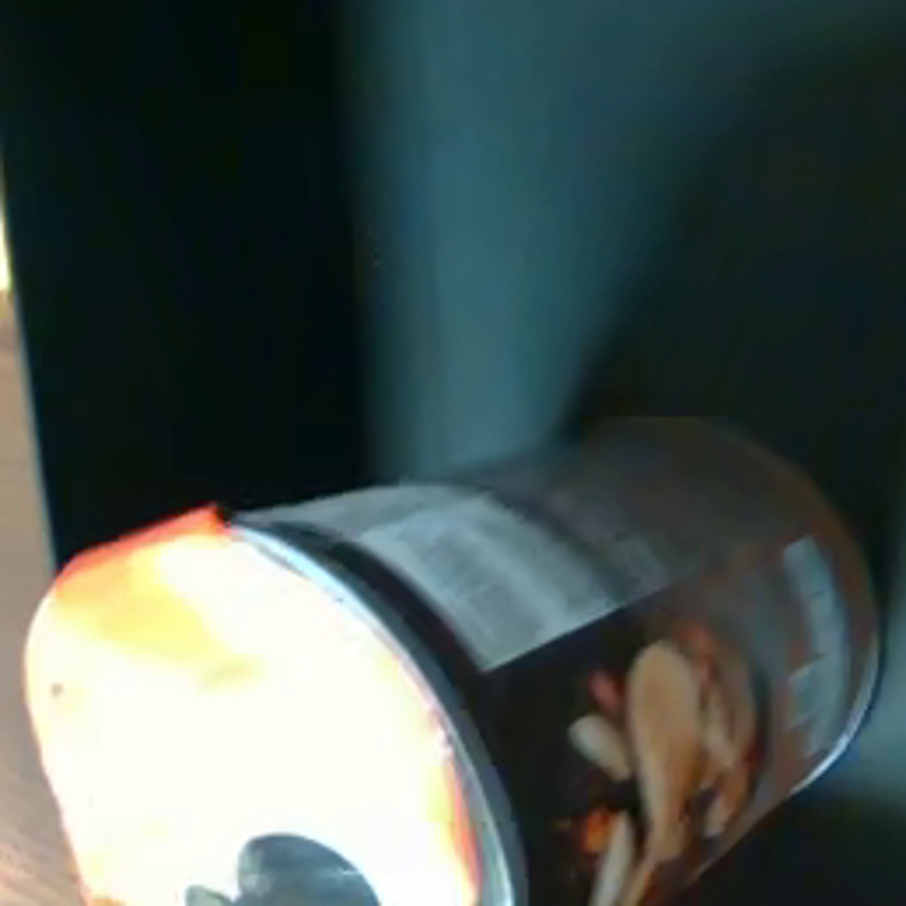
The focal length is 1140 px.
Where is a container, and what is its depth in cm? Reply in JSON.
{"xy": [432, 711], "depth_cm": 9.9}
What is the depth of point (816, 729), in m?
0.154
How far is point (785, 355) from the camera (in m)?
0.170
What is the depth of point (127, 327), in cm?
18.2
